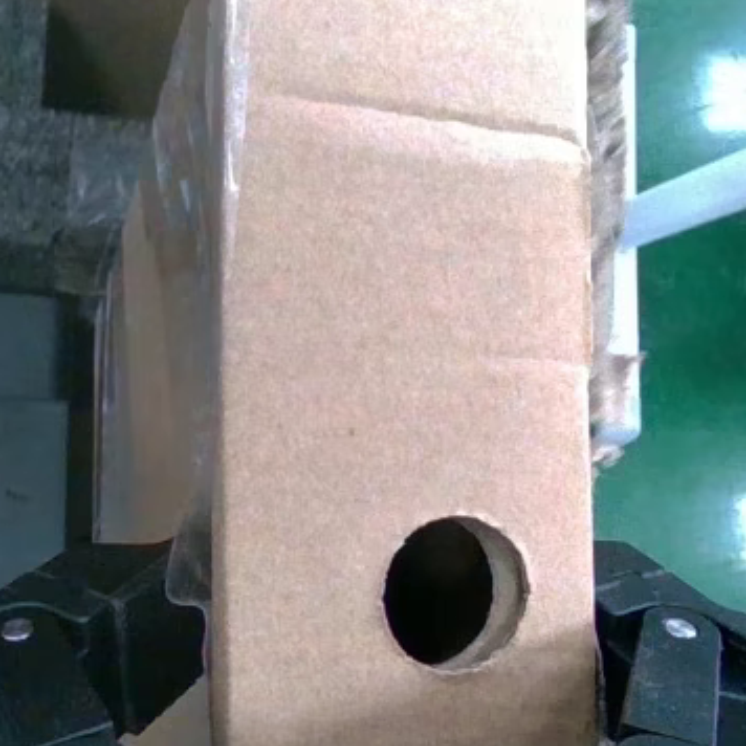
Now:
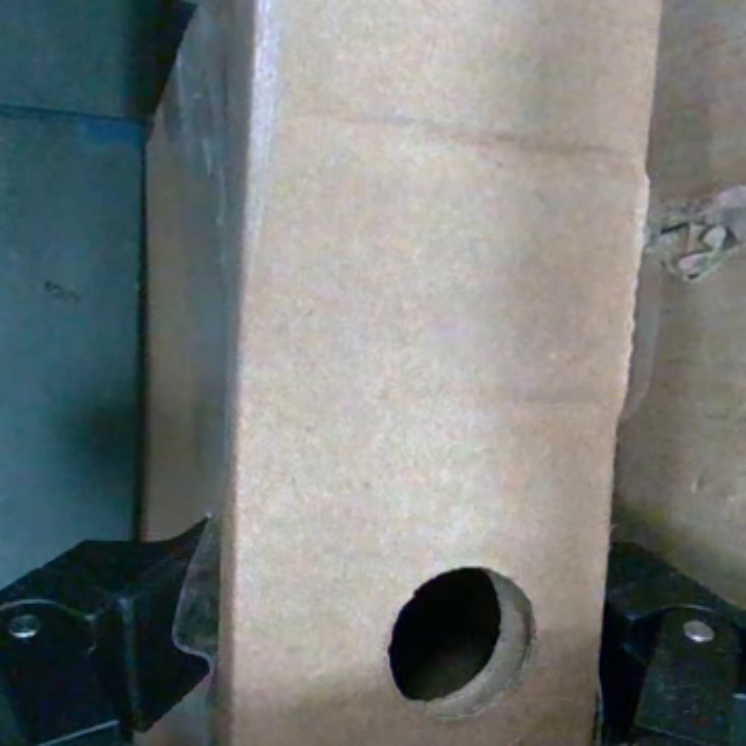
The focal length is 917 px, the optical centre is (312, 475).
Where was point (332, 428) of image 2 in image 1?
moved
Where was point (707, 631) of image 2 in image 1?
on the gripper
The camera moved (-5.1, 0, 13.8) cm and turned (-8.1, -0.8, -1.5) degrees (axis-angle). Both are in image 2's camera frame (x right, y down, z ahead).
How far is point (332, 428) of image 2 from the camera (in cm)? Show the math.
Match in image 1: it moved, so can't triangulate
Depth by eye ≈ 10.7 cm
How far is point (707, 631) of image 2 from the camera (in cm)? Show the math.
Match in image 1: it moves with the camera, so can't triangulate
Depth by eye ≈ 11.5 cm
